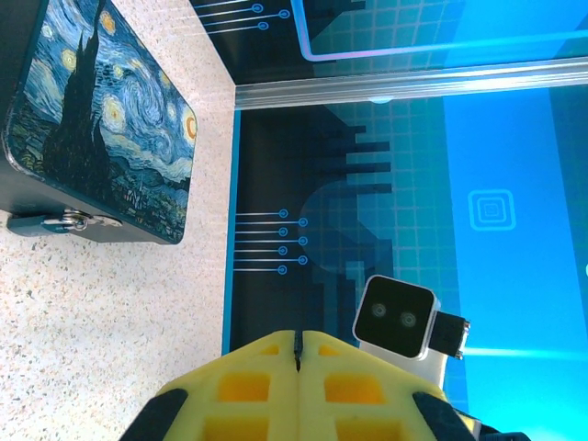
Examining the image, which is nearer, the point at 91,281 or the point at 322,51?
the point at 91,281

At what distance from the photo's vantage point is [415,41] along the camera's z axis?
0.62 m

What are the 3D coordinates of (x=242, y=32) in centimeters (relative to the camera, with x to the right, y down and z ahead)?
(-8.8, -31.9, 60.5)

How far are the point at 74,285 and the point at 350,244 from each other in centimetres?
48.4

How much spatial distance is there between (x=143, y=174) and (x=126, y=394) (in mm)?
229

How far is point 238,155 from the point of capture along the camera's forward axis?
29.50 inches

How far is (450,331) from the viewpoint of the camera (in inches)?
7.89

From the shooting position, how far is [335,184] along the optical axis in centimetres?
70.9

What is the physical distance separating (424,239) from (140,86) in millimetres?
551

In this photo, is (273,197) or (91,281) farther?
(273,197)

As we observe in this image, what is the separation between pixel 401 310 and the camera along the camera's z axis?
0.21 meters

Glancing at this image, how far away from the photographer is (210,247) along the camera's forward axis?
566 millimetres

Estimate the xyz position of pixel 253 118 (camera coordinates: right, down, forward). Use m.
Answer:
(-0.088, -0.219, 0.769)

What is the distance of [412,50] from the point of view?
0.64 metres

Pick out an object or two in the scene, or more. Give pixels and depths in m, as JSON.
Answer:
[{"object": "padlock", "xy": [62, 220], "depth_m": 0.228}, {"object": "Starry Night box", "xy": [102, 119], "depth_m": 0.211}, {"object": "key", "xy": [297, 347], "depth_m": 0.079}]

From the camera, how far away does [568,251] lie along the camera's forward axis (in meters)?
0.61

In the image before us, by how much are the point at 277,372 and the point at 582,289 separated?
28.40 inches

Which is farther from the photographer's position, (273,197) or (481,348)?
(273,197)
